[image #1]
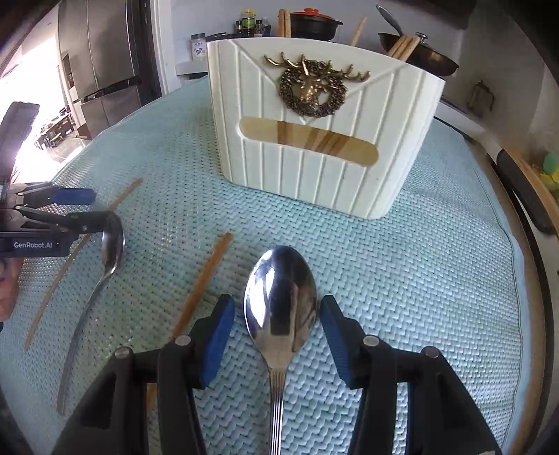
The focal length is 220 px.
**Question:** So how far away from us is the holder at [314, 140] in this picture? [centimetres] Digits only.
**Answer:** 12.5

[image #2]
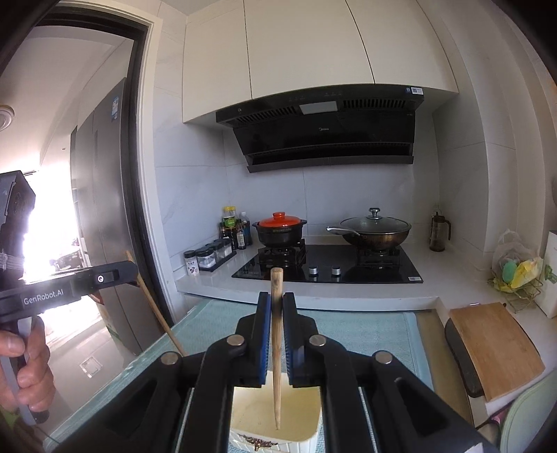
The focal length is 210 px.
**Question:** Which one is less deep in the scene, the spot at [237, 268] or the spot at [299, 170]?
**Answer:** spot at [237, 268]

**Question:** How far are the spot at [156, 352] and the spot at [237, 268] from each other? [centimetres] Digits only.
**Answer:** 52.5

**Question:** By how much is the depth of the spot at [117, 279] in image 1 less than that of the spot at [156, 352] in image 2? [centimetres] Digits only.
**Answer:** 37.6

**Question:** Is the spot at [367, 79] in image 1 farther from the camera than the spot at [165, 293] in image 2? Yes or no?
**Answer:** No

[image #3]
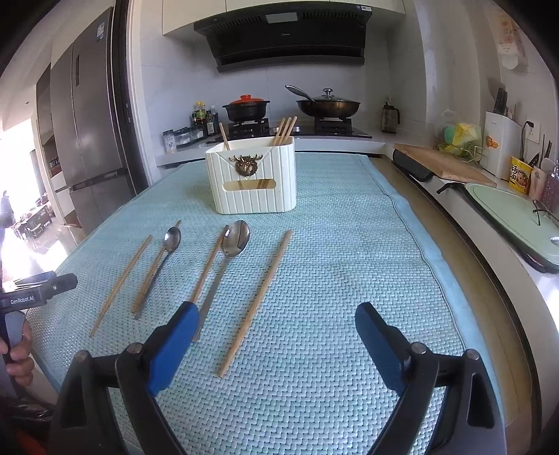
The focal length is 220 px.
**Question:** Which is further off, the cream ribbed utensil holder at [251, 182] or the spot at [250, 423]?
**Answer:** cream ribbed utensil holder at [251, 182]

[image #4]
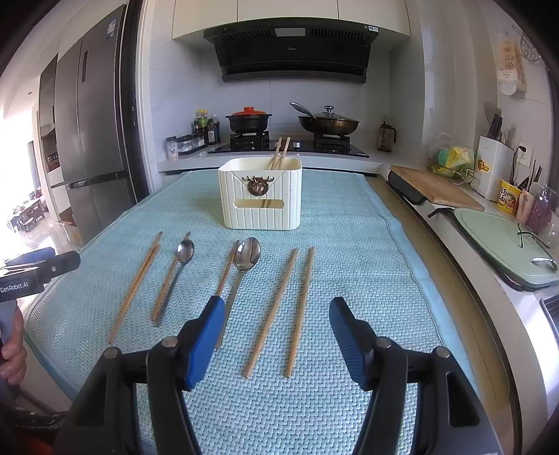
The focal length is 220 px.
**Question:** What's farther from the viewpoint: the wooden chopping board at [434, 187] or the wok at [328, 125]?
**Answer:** wok

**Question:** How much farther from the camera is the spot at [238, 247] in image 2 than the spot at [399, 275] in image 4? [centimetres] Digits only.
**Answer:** 90.4

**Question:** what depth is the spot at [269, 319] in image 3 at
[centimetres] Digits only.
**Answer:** 21.1

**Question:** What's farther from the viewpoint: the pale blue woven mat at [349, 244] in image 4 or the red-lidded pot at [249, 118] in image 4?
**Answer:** red-lidded pot

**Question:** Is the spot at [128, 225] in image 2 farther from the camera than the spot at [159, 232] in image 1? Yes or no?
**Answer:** Yes

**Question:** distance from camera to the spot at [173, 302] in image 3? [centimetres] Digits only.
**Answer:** 23.2

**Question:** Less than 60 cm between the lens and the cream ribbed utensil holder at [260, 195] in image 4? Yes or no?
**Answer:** Yes

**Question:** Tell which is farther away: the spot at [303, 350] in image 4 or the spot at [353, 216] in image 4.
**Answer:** spot at [353, 216] in image 4

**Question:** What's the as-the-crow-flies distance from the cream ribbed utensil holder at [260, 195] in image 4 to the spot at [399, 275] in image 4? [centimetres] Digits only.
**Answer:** 28.4

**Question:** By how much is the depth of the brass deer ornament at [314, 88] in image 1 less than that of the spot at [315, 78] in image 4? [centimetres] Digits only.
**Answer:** 88.3

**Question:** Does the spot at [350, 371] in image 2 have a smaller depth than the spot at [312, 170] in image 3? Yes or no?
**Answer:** Yes

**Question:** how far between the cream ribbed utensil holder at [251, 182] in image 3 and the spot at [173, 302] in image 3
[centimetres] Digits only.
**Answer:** 23.4

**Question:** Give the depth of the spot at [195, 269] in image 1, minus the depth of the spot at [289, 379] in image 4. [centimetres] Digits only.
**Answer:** -5.1

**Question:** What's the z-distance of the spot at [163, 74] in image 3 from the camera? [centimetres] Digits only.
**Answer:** 75.3

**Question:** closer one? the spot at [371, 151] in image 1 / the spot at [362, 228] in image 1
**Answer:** spot at [371, 151] in image 1

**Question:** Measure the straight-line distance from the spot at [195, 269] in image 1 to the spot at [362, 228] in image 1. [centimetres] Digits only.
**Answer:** 12.8

